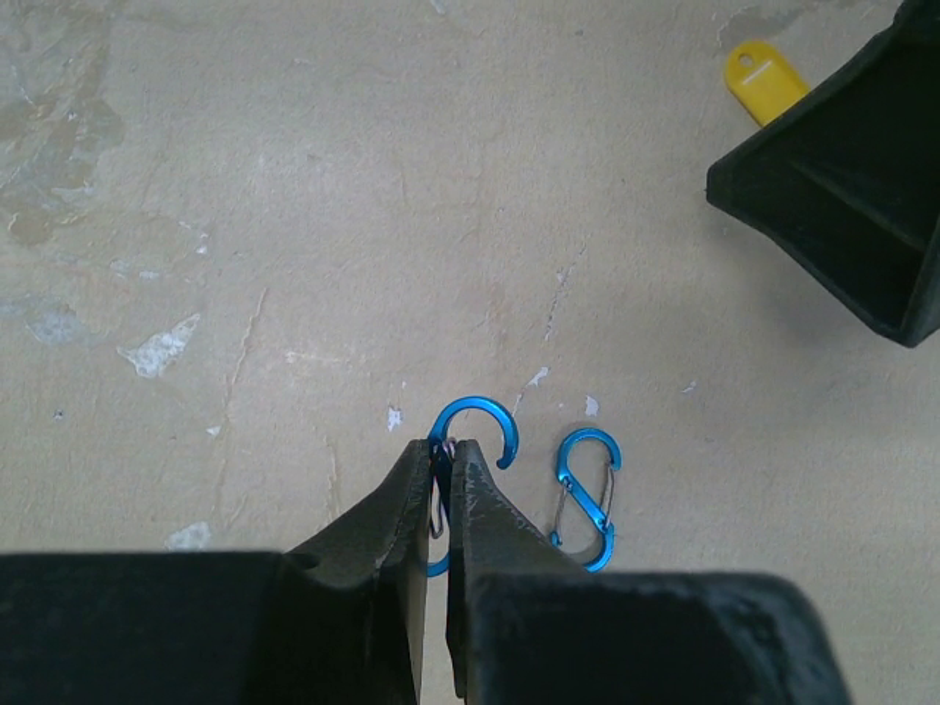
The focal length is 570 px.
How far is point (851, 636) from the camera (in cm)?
21.0
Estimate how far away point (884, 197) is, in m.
0.128
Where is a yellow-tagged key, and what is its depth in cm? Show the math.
Pixel: (761, 80)
Edge pixels: (737, 99), (785, 59)
Apparent size = sqrt((785 - 737)^2 + (99 - 59)^2) = 62 px
True size ≈ 2.3 cm
Depth = focal length * true size / apparent size = 570 * 2.3 / 62 = 21.1 cm
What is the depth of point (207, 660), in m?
0.029
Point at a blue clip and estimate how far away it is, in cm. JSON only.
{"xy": [573, 488], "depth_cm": 20.2}
